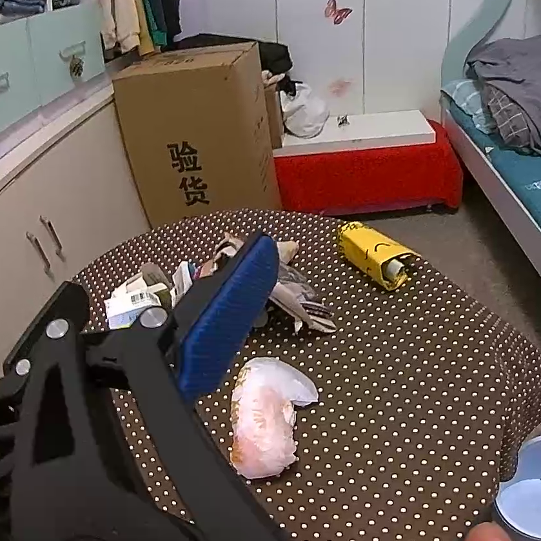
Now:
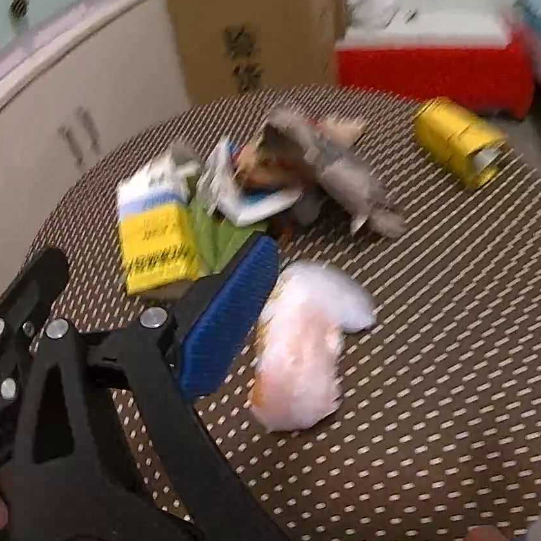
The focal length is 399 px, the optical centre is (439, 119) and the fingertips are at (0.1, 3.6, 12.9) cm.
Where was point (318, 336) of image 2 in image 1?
[276, 409]
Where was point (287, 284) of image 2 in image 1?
[248, 373]
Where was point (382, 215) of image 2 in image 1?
[318, 317]
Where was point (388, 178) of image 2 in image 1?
[321, 287]
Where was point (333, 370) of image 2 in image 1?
[290, 433]
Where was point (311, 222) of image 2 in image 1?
[262, 326]
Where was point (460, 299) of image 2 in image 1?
[385, 377]
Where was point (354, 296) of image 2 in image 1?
[301, 380]
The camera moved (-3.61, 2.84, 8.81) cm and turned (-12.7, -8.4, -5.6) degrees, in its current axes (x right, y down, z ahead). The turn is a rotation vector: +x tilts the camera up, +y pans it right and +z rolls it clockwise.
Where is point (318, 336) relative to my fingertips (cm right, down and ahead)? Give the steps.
Same point in image 1: (276, 409)
Lens distortion: too large to triangulate
Depth ≈ 20.7 cm
Right of the camera ≈ -7.3 cm
Down from the camera ≈ 13.1 cm
From the fingertips = (right, down, depth) - fingertips = (-7.3, 13.1, 20.7) - (0.1, 3.6, 12.9) = (-7.4, 9.5, 7.8) cm
Between the fingers? no
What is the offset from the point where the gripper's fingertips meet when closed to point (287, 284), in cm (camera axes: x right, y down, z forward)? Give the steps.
Same point in image 1: (248, 373)
Lens distortion: too large to triangulate
Depth ≈ 22.9 cm
Right of the camera ≈ -9.9 cm
Down from the camera ≈ 10.7 cm
From the fingertips = (right, down, depth) - fingertips = (-9.9, 10.7, 22.9) - (0.1, 3.6, 12.9) = (-10.0, 7.1, 10.0) cm
Between the fingers? no
